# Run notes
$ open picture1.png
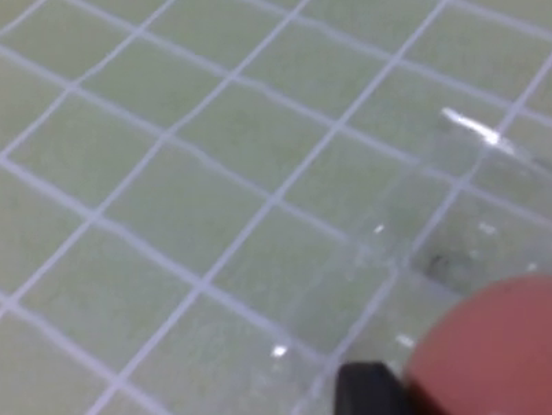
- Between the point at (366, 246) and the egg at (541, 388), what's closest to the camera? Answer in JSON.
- {"answer": "egg at (541, 388)"}
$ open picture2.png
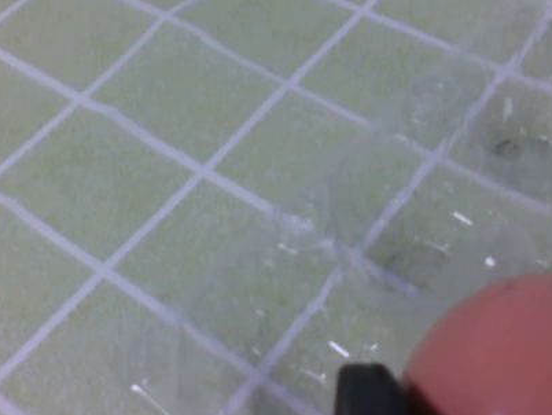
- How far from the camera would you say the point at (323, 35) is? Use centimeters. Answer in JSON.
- {"answer_cm": 25.5}
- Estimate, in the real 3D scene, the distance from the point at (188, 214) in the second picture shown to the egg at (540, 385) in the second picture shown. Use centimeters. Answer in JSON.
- {"answer_cm": 12.1}
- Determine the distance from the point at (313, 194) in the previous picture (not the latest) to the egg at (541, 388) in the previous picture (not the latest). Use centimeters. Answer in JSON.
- {"answer_cm": 17.7}
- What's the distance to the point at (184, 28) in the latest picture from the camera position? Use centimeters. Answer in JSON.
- {"answer_cm": 25.6}
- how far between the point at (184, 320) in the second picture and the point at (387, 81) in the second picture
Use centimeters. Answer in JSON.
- {"answer_cm": 9.5}
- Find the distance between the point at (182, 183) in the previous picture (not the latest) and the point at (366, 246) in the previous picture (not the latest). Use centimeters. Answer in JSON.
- {"answer_cm": 6.5}
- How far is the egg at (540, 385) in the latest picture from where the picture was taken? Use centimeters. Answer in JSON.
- {"answer_cm": 11.1}
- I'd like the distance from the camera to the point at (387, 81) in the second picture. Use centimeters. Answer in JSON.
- {"answer_cm": 24.4}
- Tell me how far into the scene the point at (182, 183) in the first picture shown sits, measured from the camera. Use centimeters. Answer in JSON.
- {"answer_cm": 28.2}
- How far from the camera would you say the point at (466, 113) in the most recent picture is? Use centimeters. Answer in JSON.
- {"answer_cm": 23.7}
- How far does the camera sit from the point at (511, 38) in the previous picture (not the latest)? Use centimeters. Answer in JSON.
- {"answer_cm": 31.9}
